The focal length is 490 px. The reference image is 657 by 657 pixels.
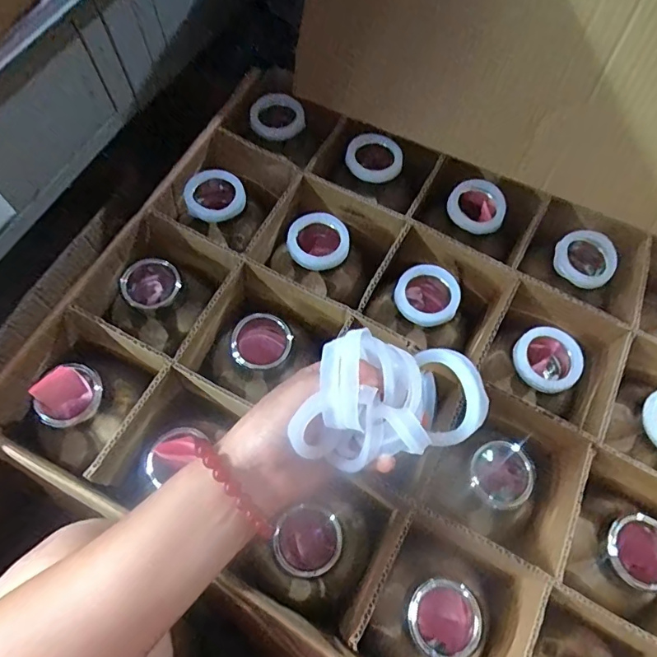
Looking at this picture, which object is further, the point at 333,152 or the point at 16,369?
the point at 333,152

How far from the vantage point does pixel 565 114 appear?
45.2cm

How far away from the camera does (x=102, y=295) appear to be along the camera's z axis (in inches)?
17.91

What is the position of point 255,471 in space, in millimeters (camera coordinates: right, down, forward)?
(-42, 82, 283)

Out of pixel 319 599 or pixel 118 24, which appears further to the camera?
pixel 118 24

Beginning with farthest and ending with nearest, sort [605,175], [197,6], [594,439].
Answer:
[197,6] → [605,175] → [594,439]

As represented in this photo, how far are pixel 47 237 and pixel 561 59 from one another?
0.526 meters

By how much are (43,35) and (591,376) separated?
588 mm

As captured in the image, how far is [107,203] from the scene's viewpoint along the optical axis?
0.584 m

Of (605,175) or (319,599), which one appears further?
(605,175)

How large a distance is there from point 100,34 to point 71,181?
0.147 metres

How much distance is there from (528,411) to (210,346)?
287mm

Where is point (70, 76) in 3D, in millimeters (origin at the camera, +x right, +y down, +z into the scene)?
(-250, -243, 478)

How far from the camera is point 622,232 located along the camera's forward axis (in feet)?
1.660

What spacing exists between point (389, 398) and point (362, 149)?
0.311m

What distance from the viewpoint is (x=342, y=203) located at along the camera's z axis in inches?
19.27

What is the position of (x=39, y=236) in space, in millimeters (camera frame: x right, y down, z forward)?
(-297, -94, 506)

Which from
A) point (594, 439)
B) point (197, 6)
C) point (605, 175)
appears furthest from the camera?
point (197, 6)

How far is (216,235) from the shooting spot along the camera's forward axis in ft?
1.610

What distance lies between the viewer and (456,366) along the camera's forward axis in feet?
0.958

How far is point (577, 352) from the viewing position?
42.4cm

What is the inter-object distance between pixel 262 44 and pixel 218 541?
2.300ft

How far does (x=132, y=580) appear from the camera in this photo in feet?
0.865
